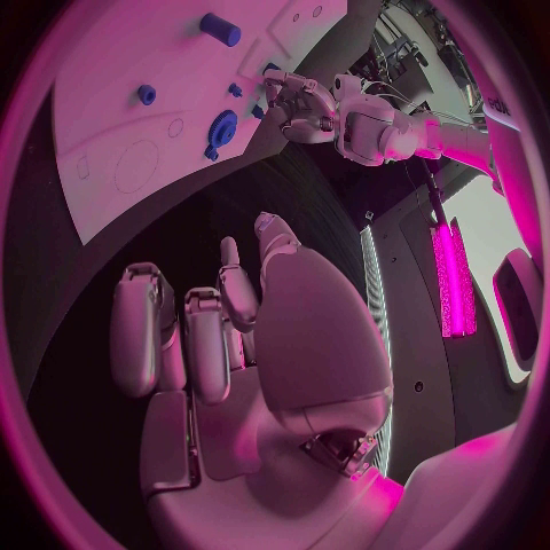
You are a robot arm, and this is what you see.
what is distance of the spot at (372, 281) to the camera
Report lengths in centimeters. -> 177.5 cm.
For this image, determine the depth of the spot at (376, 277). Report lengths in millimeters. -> 1765 mm.
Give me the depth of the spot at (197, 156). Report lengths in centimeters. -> 22.9 cm.
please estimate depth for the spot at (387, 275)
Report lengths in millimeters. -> 1645 mm.
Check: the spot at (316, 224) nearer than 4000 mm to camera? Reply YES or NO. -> YES.
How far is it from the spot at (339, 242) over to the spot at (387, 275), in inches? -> 29.3 in.
